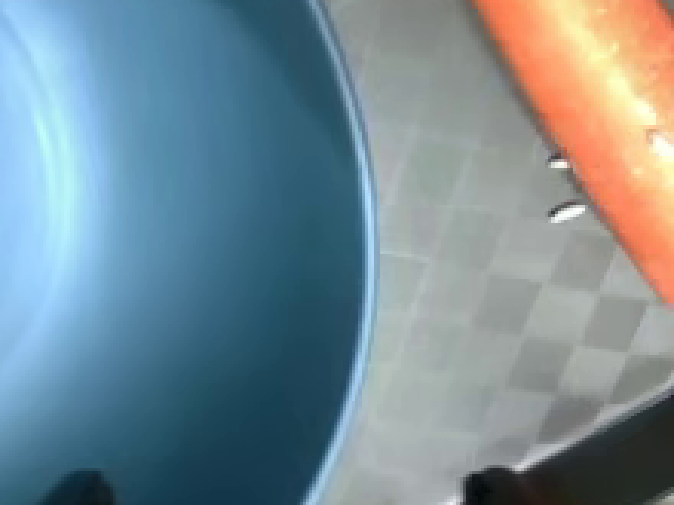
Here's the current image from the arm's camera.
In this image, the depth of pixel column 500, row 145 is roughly 18 cm.
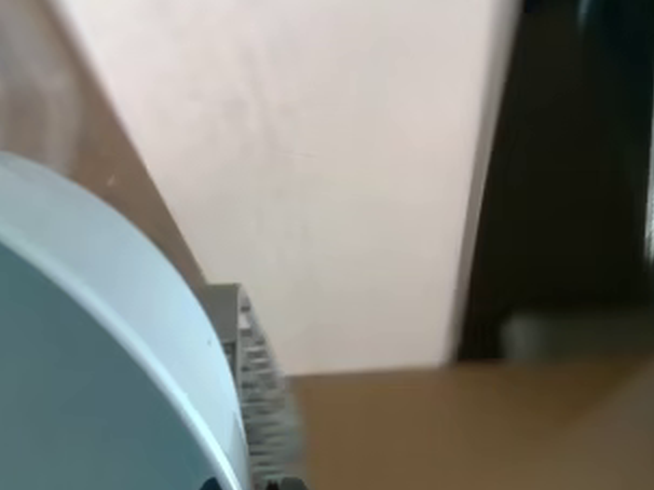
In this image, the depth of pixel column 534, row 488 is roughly 122 cm.
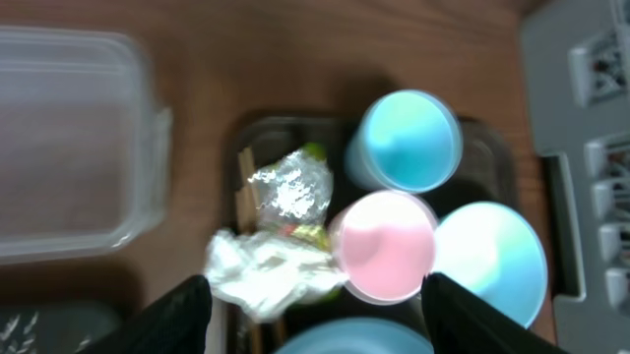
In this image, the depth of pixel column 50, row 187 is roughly 27 cm.
